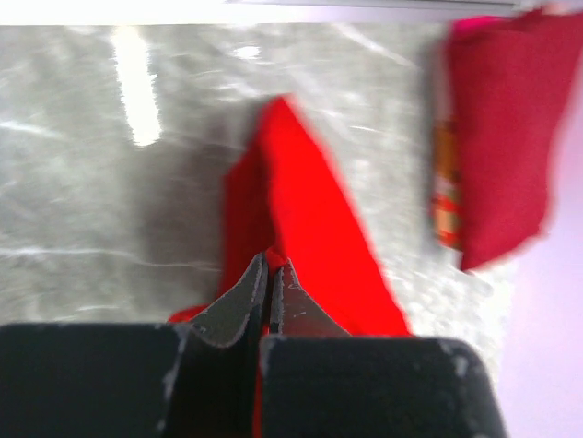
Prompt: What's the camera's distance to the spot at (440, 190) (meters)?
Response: 0.414

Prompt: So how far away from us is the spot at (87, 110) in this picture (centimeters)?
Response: 23.3

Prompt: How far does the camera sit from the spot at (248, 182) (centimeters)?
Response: 28.4

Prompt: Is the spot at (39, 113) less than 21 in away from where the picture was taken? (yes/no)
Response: Yes.

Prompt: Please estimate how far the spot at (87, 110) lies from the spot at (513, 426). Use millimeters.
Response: 890

